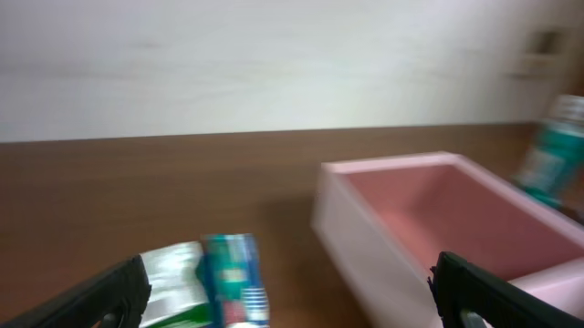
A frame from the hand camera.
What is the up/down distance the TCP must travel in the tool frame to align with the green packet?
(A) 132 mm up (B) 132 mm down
(B) 132 mm down

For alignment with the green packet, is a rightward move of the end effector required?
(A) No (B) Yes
(A) No

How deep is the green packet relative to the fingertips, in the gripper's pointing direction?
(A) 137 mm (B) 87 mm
(B) 87 mm

